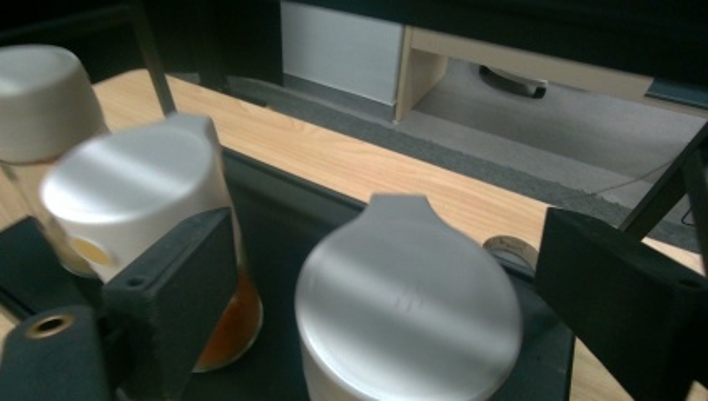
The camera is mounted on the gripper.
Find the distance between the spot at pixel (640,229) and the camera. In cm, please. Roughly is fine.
It's about 24 centimeters away.
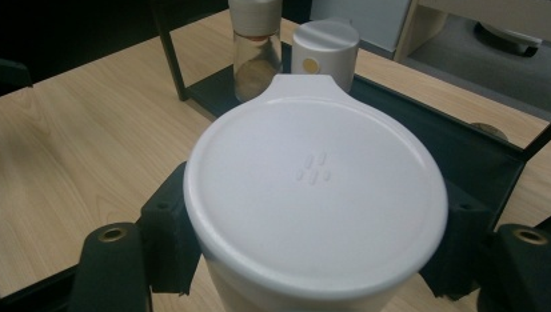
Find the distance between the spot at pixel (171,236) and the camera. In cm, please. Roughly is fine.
It's about 7 centimeters away.
